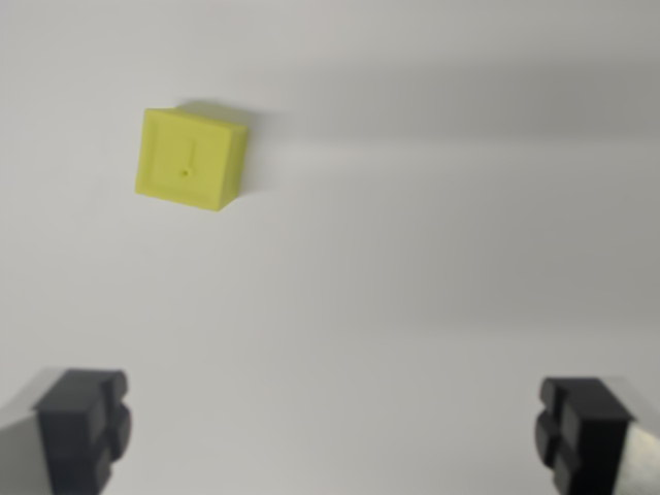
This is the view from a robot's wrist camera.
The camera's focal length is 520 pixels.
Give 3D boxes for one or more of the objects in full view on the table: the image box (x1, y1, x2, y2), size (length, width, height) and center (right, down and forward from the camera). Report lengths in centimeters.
yellow cube: [136, 109, 248, 210]; [5.9, 5.6, 5.1]; [-9.0, -6.2, 35.9] cm

